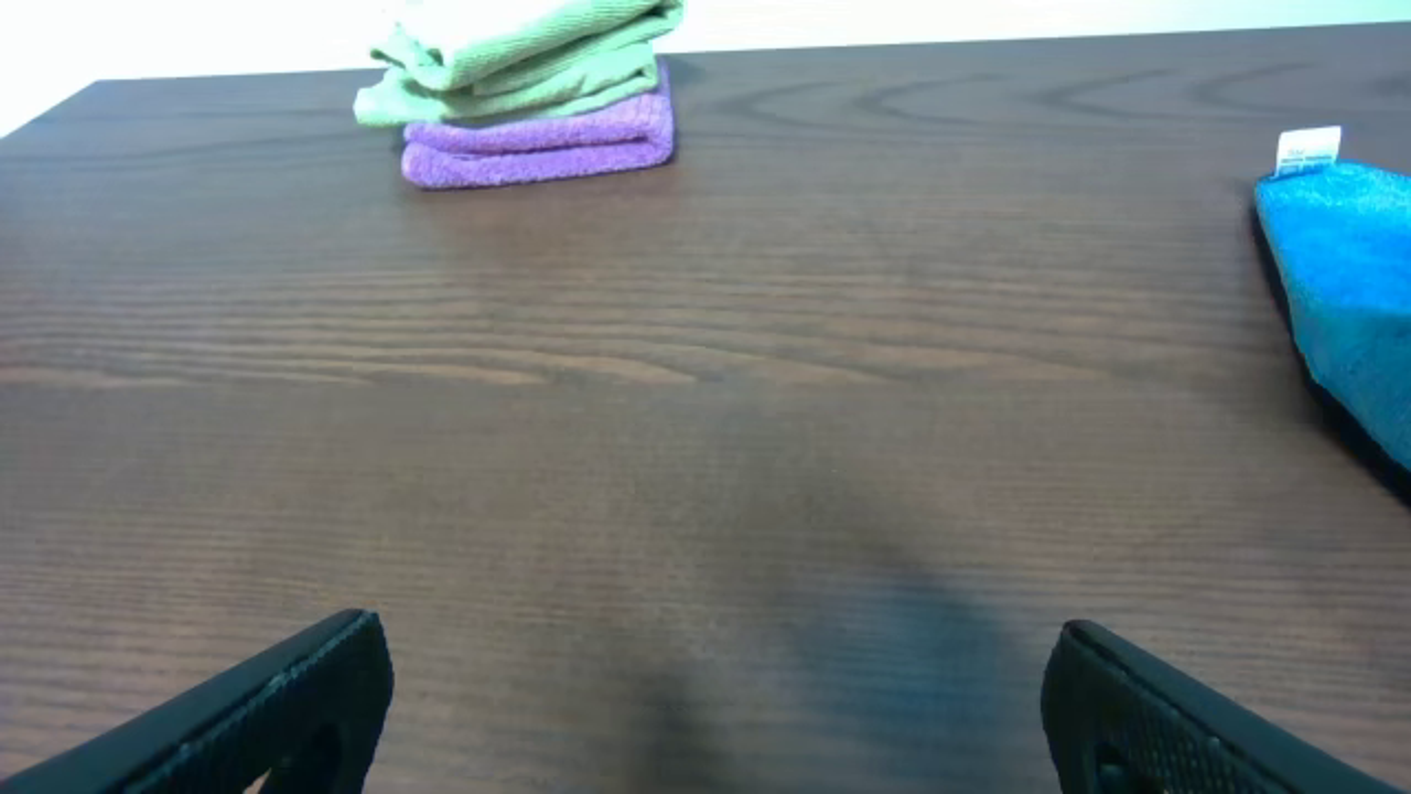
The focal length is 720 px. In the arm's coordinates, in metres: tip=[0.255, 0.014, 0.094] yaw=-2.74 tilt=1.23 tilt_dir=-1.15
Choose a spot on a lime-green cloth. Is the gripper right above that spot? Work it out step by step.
Lime-green cloth: at (532, 58)
Going straight down, the gripper lands: below the image
Gap right in the image ≈ -0.103 m
Gap up in the image ≈ 0.371 m
Image right, in the arm's axes = (cos(yaw), sin(yaw)) = (cos(-2.74), sin(-2.74)) = (-0.920, -0.391)
Image up, in the arm's axes = (-sin(yaw), cos(yaw)) = (0.391, -0.920)
Move = gap right × image right + gap up × image up = -0.103 × (-0.920, -0.391) + 0.371 × (0.391, -0.920) = (0.240, -0.301) m
New position = tip + move = (0.255, 0.014) + (0.240, -0.301) = (0.495, -0.287) m
Distance to move = √(0.240² + (-0.301)²) = 0.385 m
Lined up (within 0.02 m)? 0.385 ≥ 0.02, so no
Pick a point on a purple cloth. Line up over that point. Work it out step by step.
Purple cloth: at (614, 140)
Going straight down, the gripper lands: below the image
Gap right in the image ≈ -0.060 m
Gap up in the image ≈ 0.345 m
Image right, in the arm's axes = (cos(yaw), sin(yaw)) = (cos(-2.74), sin(-2.74)) = (-0.920, -0.391)
Image up, in the arm's axes = (-sin(yaw), cos(yaw)) = (0.391, -0.920)
Move = gap right × image right + gap up × image up = -0.060 × (-0.920, -0.391) + 0.345 × (0.391, -0.920) = (0.190, -0.294) m
New position = tip + move = (0.255, 0.014) + (0.190, -0.294) = (0.445, -0.280) m
Distance to move = √(0.190² + (-0.294)²) = 0.350 m
Lined up before the move (within 0.02 m)? 0.350 ≥ 0.02, so no
